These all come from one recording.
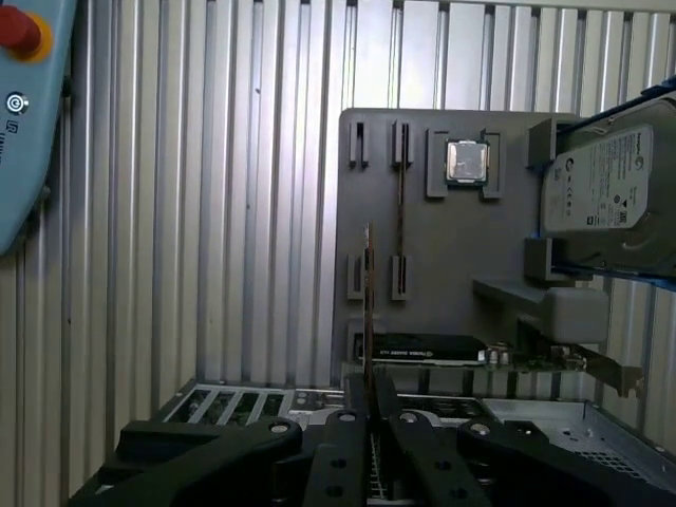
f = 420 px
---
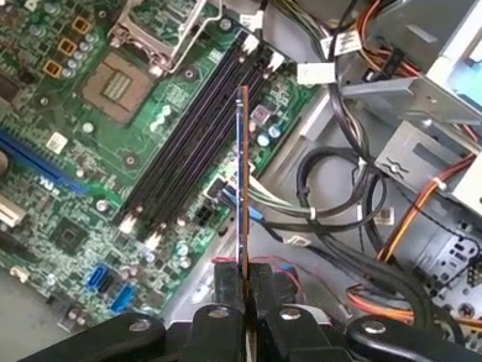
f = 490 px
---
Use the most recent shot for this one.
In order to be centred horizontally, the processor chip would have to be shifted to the right.
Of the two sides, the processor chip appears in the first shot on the right.
